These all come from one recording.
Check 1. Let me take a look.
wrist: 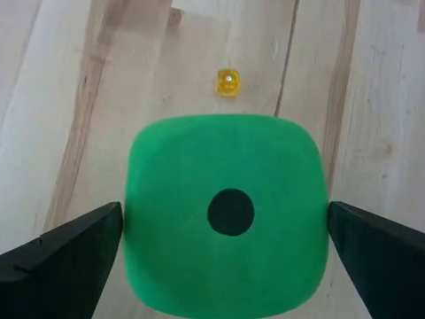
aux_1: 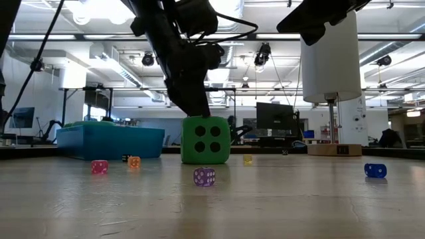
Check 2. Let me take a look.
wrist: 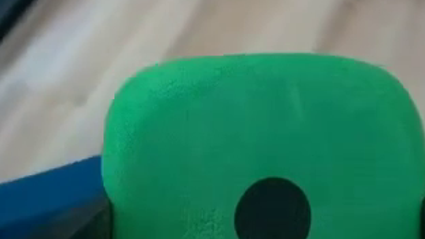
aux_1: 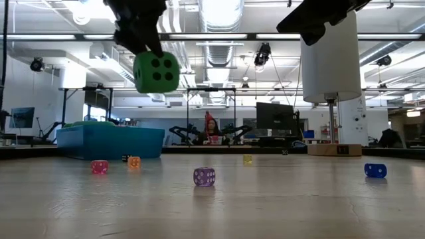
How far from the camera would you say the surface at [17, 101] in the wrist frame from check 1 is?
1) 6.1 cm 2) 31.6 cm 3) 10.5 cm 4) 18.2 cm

4

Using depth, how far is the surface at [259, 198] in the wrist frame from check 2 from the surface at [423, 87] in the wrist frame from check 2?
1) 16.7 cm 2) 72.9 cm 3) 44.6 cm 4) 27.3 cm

4

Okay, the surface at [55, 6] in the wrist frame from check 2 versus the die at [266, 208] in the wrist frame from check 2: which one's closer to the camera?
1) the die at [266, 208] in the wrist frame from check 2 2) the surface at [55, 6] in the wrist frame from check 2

1

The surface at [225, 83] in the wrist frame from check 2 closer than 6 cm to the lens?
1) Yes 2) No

2

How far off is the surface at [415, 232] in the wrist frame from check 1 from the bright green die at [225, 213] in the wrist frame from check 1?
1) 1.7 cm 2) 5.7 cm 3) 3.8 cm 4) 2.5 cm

2

